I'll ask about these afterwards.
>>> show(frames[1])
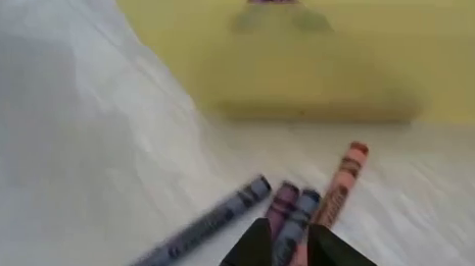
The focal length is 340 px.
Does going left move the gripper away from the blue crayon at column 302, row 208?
yes
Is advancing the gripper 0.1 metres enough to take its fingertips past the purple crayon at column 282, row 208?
yes
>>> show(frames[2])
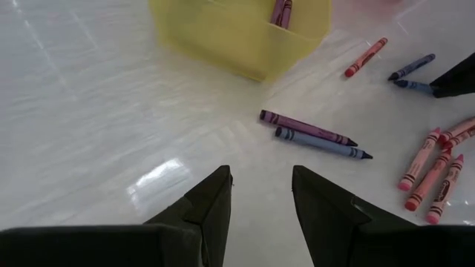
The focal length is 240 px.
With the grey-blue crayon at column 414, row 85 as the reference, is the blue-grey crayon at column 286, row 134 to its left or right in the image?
left
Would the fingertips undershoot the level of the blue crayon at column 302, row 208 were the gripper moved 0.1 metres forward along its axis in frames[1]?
no
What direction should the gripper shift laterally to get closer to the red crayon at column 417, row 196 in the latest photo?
right
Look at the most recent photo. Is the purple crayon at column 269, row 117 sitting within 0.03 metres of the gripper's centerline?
yes
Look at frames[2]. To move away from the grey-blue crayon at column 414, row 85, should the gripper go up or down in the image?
down
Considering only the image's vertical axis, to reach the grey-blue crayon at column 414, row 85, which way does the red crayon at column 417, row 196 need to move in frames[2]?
up
